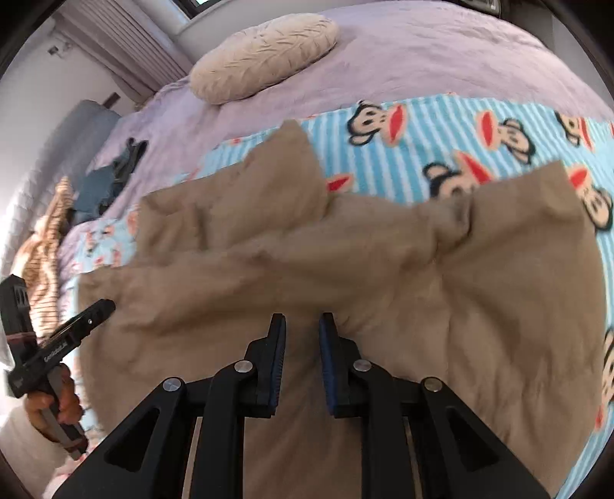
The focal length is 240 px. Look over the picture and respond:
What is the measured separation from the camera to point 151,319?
0.386ft

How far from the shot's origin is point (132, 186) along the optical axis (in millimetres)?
492

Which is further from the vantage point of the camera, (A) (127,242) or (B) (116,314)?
(A) (127,242)

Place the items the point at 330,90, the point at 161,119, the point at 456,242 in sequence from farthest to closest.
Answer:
1. the point at 161,119
2. the point at 330,90
3. the point at 456,242

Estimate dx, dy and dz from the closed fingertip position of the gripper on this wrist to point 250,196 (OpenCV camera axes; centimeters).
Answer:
(-3.7, -8.3, 3.1)

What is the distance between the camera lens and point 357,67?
0.904ft

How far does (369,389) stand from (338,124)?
26.5cm

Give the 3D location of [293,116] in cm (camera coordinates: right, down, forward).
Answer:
(-1.0, -20.3, 28.3)

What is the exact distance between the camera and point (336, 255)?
12.2 cm

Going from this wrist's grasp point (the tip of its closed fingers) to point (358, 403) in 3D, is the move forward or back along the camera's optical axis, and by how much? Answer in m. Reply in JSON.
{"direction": "back", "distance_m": 0.067}

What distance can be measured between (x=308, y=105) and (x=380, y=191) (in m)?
0.192

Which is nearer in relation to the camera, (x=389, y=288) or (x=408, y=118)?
(x=389, y=288)

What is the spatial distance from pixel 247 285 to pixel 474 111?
29.3 cm

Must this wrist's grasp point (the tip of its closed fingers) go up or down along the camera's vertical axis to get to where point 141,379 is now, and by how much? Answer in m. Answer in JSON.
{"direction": "down", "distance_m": 0.037}

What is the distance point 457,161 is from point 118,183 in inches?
32.38

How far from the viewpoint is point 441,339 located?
0.334 ft

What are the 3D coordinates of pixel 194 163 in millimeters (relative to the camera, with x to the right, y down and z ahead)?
(-186, -173, 359)

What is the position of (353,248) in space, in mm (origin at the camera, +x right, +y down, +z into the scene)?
(27, -7, 121)

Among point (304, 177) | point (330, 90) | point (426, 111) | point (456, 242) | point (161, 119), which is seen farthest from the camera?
point (161, 119)

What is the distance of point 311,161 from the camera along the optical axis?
0.159m

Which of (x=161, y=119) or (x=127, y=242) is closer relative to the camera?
(x=127, y=242)

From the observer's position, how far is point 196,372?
11.1 cm

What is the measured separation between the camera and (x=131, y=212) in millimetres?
383

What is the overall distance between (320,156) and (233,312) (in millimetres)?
183

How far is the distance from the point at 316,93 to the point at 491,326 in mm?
351

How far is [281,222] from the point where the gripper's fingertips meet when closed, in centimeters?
7.1

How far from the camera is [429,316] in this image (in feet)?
0.360
